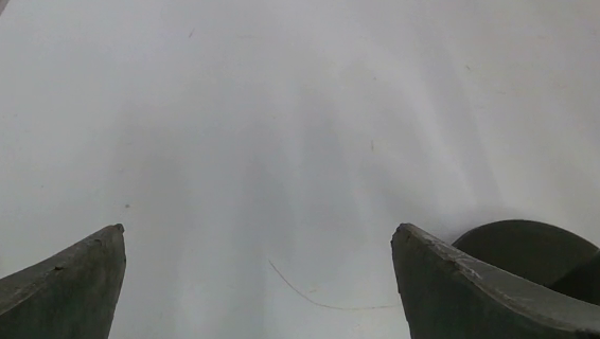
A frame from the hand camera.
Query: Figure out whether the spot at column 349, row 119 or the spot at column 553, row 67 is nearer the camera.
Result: spot at column 349, row 119
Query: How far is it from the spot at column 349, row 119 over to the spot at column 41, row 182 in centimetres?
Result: 20.7
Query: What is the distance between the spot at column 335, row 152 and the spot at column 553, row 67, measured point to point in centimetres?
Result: 20.2
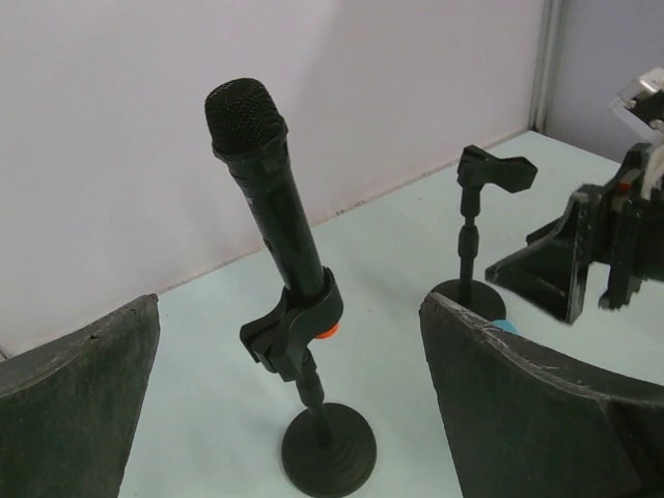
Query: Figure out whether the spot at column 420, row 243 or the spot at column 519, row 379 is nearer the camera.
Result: spot at column 519, row 379
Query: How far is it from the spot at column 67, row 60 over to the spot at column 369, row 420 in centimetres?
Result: 60.2
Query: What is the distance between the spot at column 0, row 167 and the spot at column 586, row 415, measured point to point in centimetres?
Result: 72.2
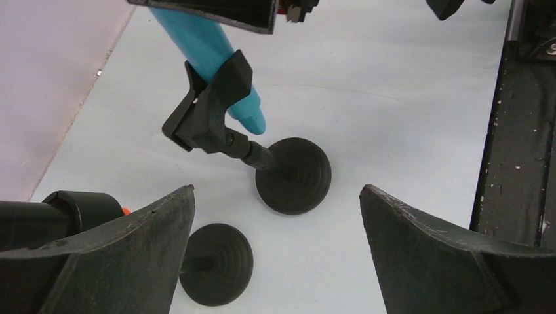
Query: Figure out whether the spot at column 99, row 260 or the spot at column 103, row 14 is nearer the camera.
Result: spot at column 99, row 260
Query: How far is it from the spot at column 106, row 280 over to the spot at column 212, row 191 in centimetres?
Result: 37.0
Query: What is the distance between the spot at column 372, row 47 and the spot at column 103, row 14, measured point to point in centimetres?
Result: 56.1
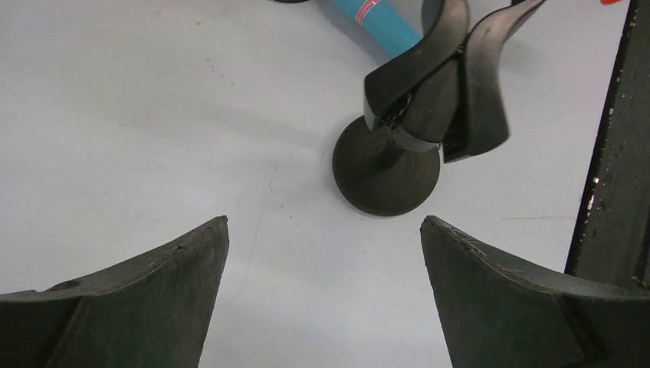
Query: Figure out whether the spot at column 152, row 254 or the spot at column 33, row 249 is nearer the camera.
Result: spot at column 152, row 254
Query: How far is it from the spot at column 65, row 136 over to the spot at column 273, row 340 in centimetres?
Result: 32.0
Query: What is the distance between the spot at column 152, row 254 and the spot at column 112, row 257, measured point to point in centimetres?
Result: 30.6
